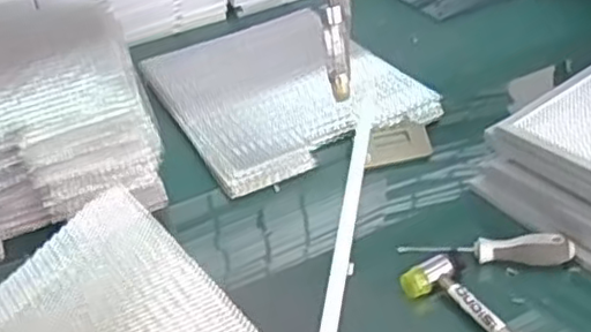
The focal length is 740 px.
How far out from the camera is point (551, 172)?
2.252 ft

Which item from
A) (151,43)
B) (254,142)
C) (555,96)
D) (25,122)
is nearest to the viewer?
(25,122)

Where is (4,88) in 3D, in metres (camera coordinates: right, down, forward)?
(-0.277, -0.074, 0.708)

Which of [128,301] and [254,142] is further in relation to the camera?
[254,142]

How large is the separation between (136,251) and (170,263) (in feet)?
0.125

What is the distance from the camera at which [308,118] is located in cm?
88.7

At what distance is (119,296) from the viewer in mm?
595

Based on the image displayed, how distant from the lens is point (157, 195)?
78.1 centimetres

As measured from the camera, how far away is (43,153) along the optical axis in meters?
0.640

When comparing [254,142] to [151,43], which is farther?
[151,43]

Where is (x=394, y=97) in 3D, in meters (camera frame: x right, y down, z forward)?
(0.120, -0.083, 0.904)

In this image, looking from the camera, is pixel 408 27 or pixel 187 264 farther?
pixel 408 27

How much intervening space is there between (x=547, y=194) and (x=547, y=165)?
0.097 ft

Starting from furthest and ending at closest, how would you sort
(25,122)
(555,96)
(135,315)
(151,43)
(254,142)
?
(151,43) → (254,142) → (555,96) → (25,122) → (135,315)

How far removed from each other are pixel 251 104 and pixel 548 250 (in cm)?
41.9

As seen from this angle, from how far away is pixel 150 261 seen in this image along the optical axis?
605 mm

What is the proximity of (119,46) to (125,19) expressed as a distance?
14.67 inches

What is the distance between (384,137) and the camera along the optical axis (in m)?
0.850

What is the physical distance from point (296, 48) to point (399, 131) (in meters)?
0.269

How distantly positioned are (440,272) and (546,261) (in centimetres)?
9.8

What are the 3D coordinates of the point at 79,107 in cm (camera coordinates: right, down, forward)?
(-19.4, -5.2, 66.6)

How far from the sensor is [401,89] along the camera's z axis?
35.78 inches

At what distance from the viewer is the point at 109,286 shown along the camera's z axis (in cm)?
60.7
